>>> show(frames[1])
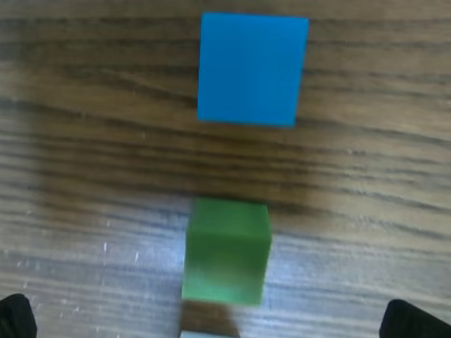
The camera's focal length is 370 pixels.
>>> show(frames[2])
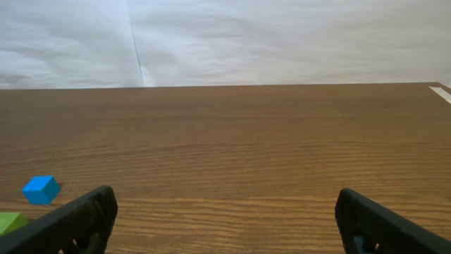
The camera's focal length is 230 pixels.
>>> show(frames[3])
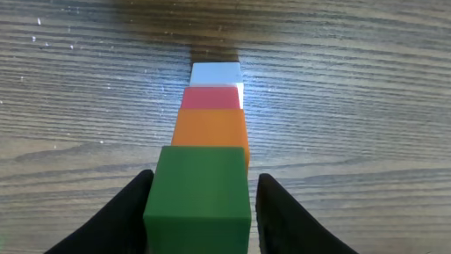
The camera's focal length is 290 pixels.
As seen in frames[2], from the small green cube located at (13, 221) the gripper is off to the right.
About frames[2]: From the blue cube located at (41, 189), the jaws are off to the right as seen in the photo.
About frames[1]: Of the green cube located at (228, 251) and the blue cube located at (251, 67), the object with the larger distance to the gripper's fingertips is the blue cube.
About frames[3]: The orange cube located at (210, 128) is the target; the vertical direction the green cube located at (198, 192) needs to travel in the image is up.
